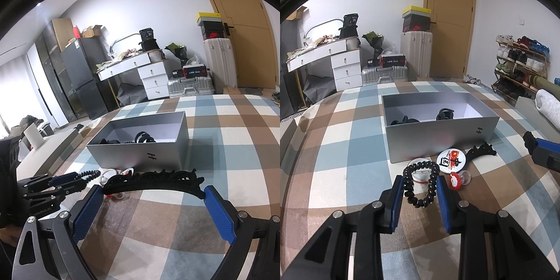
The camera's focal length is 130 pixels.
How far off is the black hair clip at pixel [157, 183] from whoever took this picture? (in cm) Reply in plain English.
Looks like 10.9 centimetres.
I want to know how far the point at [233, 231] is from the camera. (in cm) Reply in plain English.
It's roughly 4.7 centimetres from the lens.
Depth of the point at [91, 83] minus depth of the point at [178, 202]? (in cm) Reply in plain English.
Roughly 165.3 centimetres farther from the camera.
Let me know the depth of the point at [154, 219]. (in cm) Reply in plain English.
It's about 15.2 centimetres away.
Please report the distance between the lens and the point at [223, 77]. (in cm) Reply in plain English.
Looks like 113.0 centimetres.
